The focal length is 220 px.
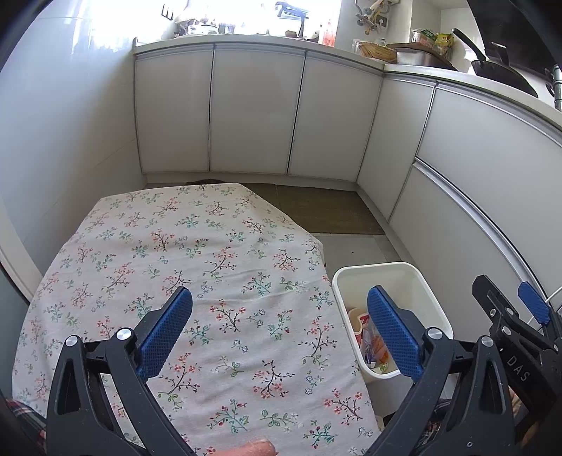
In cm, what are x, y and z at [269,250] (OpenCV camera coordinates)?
(-2.1, 4.0, 41.5)

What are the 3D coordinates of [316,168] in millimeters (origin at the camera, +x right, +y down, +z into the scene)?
(188, -324, 1101)

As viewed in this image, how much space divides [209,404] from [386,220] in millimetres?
929

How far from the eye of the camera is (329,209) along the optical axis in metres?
1.056

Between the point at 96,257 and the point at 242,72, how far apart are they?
882 millimetres

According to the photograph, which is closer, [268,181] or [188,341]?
[188,341]

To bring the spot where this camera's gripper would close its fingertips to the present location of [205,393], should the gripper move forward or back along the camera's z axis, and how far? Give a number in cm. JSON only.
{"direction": "forward", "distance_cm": 6.8}

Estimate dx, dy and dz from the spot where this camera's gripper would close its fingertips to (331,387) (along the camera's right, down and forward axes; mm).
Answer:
(67, 173, 92)

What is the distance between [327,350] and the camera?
10.55 inches

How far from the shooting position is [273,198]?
107.3 centimetres

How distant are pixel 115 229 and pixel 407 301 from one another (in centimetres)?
68.8

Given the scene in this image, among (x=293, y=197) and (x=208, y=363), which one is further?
(x=293, y=197)

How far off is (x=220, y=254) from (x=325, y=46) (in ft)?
3.137

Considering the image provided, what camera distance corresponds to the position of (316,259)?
16.30 inches

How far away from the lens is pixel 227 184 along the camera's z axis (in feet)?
1.916

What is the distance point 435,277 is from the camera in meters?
0.572

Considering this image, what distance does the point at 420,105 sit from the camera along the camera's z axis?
59.7 centimetres

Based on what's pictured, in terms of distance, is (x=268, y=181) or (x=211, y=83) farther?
(x=268, y=181)

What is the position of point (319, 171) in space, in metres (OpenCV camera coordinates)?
(0.205, -0.311, 1.116)

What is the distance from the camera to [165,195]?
496 mm

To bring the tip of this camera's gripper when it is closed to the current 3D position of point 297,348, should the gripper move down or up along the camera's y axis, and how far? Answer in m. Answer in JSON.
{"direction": "down", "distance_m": 0.131}

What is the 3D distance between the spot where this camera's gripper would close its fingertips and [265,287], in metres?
0.224

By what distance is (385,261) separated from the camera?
810mm

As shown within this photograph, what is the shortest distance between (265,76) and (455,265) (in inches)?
40.14

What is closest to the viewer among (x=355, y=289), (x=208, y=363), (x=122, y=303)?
(x=208, y=363)

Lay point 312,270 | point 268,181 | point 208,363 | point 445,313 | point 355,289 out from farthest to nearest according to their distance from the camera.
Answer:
point 268,181 > point 445,313 > point 355,289 > point 312,270 > point 208,363

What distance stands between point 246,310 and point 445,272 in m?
0.615
